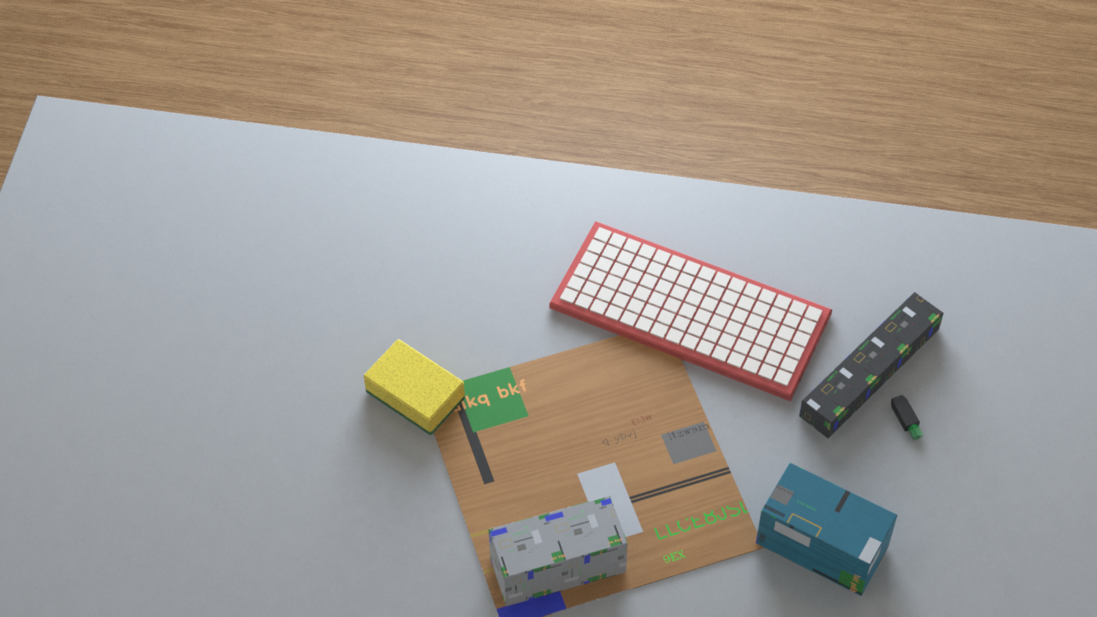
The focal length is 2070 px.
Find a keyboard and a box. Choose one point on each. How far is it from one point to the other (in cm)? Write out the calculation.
Keyboard: at (692, 310), depth ≈ 238.5 cm
Box: at (825, 528), depth ≈ 216.0 cm
Difference in the image plane ≈ 26.0 cm
Depth difference = 238.5 - 216.0 = 22.5 cm
Distance = √(difference in the image plane² + depth difference²) = √(26.0² + 22.5²) = 34.4 cm
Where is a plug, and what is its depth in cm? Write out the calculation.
Location: (906, 416)
Edge pixels: (895, 397), (918, 438)
Apparent size = √((918 - 895)² + (438 - 397)²) = 47 px
Actual size ≈ 5.4 cm
Depth = focal length × actual size / apparent size = 2070 × 5.4 / 47 = 237.8 cm
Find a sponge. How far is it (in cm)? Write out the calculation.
Location: (414, 387)
Edge pixels: (376, 361), (451, 411)
Apparent size = √((451 - 376)² + (411 - 361)²) = 90 px
Actual size ≈ 10.3 cm
Depth = focal length × actual size / apparent size = 2070 × 10.3 / 90 = 236.9 cm
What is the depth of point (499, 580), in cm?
219.2
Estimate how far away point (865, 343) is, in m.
2.336
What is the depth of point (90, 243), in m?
2.464
